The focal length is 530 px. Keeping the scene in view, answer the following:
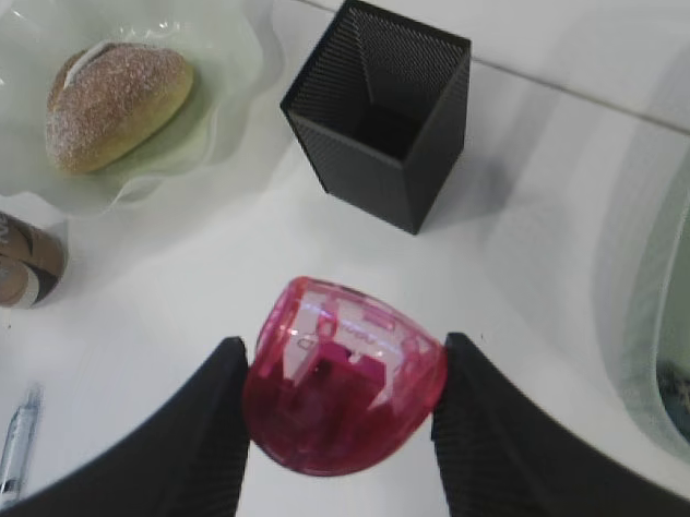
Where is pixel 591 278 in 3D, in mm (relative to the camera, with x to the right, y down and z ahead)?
(147, 12, 322)

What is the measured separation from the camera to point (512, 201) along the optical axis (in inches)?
13.56

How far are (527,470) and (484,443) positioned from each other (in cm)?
1.3

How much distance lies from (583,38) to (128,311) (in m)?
0.364

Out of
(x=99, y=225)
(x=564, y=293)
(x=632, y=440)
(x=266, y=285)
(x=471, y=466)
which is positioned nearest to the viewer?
(x=471, y=466)

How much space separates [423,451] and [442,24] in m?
0.295

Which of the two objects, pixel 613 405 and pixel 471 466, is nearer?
pixel 471 466

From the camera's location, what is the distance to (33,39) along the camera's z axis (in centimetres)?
40.9

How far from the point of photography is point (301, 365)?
10.8cm

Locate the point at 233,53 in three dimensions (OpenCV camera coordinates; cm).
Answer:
(-8.2, -15.1, 39.1)

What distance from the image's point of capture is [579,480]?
67 millimetres

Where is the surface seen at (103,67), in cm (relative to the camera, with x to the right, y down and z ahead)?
(-15.9, -12.6, 35.1)

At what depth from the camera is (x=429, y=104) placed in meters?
0.321

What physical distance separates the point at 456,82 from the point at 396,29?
0.145ft

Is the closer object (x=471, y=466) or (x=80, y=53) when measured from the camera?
(x=471, y=466)

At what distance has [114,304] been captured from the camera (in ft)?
1.216

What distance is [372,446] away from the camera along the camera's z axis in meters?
0.113

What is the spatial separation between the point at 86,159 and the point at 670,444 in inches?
14.92

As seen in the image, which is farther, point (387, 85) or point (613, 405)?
point (387, 85)

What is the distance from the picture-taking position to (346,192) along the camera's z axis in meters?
0.337

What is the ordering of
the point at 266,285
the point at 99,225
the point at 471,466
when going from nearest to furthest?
the point at 471,466 → the point at 266,285 → the point at 99,225

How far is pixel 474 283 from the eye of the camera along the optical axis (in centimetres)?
33.3
